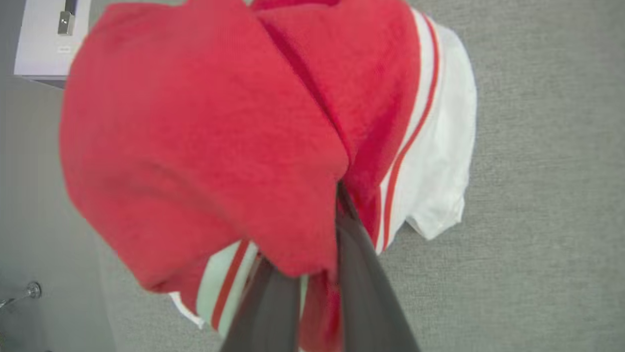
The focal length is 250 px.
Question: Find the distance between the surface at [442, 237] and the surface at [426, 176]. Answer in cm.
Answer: about 5.2cm

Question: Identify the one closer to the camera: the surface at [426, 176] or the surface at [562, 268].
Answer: the surface at [426, 176]

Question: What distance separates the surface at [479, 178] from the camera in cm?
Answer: about 14.9cm

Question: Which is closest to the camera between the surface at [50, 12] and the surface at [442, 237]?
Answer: the surface at [442, 237]

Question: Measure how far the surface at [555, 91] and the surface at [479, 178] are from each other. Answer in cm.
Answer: about 7.0cm

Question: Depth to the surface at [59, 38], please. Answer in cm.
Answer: about 40.7cm

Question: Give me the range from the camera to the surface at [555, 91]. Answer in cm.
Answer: about 14.1cm

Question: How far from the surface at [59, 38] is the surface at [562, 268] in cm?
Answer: about 74.2cm

